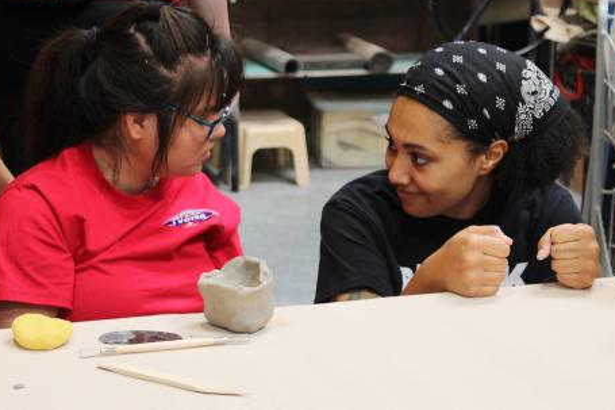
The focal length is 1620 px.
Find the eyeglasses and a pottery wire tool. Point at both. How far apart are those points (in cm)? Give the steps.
Eyeglasses: at (203, 121), depth ≈ 237.6 cm
Pottery wire tool: at (158, 347), depth ≈ 191.8 cm
Difference across the image ≈ 28.8 cm
Depth difference = 237.6 − 191.8 = 45.8 cm
Straight-line distance = √(difference across the image² + depth difference²) = √(28.8² + 45.8²) = 54.1 cm
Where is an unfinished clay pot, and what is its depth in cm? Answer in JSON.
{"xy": [238, 295], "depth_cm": 195.4}
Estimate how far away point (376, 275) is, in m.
2.360
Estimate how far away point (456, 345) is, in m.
1.944
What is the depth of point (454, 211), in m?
2.496
